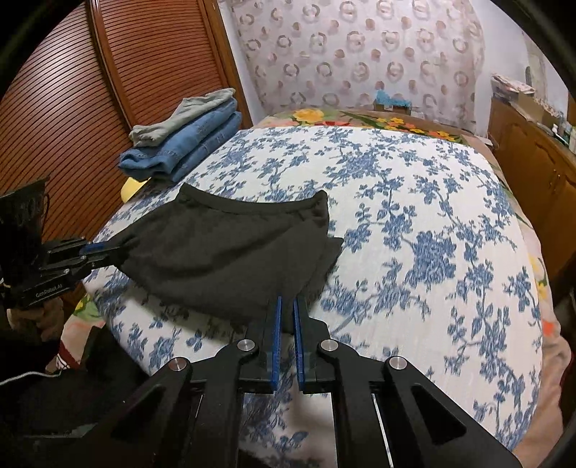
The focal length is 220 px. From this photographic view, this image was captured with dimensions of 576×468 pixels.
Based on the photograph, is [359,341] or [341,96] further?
[341,96]

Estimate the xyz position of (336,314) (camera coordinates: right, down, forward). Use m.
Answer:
(0.037, 0.051, 0.163)

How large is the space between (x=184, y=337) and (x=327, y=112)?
154.0 centimetres

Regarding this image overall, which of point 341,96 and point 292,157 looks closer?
point 292,157

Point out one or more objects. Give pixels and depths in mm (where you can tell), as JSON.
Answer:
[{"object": "slatted wooden door", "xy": [72, 108]}, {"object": "black pants", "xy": [230, 248], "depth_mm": 197}]

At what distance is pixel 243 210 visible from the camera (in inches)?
9.36

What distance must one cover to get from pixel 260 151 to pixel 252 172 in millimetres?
76

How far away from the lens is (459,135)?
926mm

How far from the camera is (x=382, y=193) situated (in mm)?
240

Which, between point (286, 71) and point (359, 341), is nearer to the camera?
point (359, 341)

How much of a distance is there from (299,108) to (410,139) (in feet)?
6.507

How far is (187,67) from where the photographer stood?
78.7 centimetres

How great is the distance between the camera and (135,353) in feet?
0.544

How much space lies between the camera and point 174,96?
2.616 ft

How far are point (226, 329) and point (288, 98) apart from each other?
2.281 metres

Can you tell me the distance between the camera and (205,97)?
43.2cm

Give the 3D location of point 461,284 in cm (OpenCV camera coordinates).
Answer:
(15.1, 3.3, 14.8)

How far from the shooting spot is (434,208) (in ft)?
0.686
